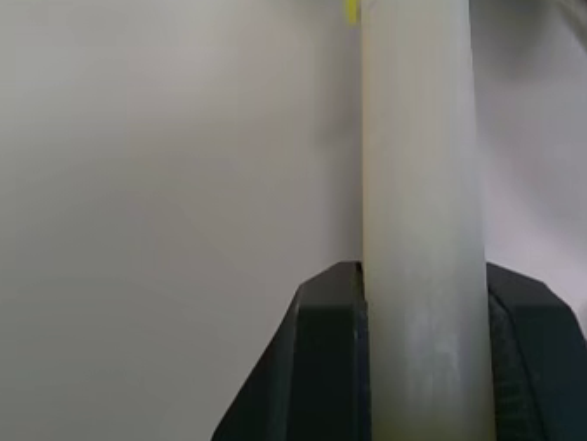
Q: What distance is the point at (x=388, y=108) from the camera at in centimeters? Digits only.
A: 8.8
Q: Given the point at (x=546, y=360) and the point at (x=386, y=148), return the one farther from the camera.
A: point at (x=386, y=148)
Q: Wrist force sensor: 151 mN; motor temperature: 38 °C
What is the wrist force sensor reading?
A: 151 mN
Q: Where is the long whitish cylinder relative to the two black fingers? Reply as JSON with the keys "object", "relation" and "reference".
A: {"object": "long whitish cylinder", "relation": "between", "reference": "two black fingers"}
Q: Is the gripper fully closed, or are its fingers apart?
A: Fingers apart, not fully closed
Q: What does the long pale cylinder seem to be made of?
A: It seems to be made of smooth, slightly translucent plastic.
